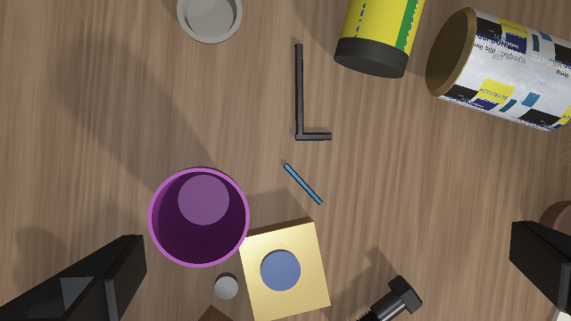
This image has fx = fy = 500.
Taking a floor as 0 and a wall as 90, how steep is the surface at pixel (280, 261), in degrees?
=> about 0°
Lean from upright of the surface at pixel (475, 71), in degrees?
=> about 63°
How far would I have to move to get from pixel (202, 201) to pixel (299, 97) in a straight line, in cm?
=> about 12.0cm
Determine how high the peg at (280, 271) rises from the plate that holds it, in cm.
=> about 0.8cm
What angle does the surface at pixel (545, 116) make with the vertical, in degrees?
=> about 34°
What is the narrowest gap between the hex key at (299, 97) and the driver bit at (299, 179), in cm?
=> about 2.0cm
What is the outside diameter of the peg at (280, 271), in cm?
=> about 3.3cm
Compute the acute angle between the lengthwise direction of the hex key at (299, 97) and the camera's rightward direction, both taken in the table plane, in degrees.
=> about 89°
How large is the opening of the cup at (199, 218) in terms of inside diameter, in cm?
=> about 6.2cm
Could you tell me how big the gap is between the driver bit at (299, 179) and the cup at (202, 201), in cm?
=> about 4.8cm
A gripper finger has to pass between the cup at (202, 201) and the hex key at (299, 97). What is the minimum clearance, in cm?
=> about 6.7cm
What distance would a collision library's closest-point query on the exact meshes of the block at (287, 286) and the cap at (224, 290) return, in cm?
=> about 0.7cm
